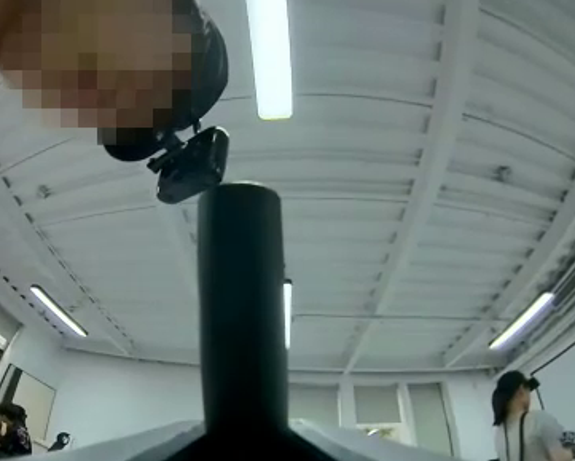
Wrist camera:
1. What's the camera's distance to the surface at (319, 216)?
202.7 centimeters
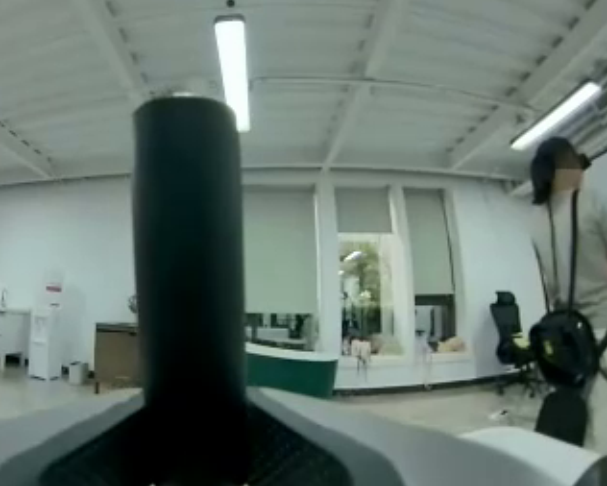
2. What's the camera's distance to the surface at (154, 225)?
6.7 centimeters
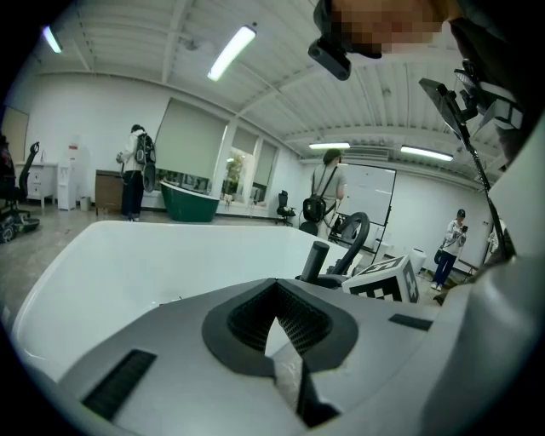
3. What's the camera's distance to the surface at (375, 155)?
280.1 centimeters
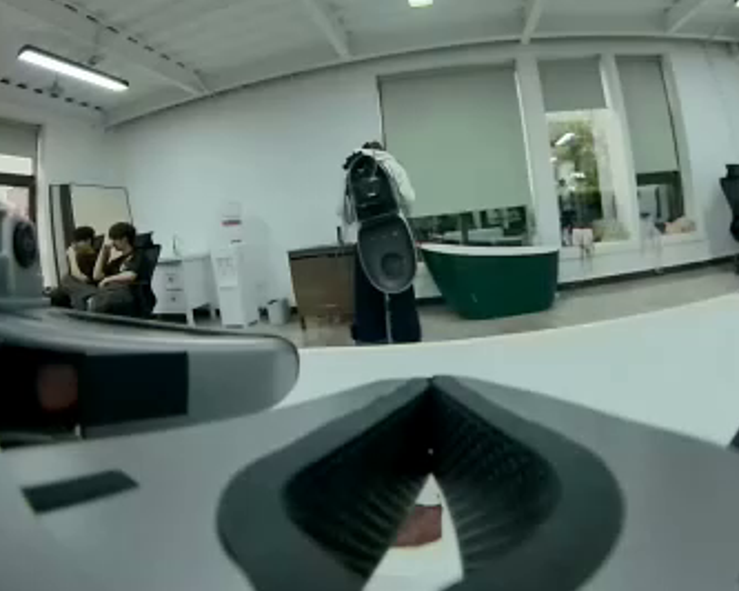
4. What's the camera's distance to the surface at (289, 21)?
243.5 centimeters
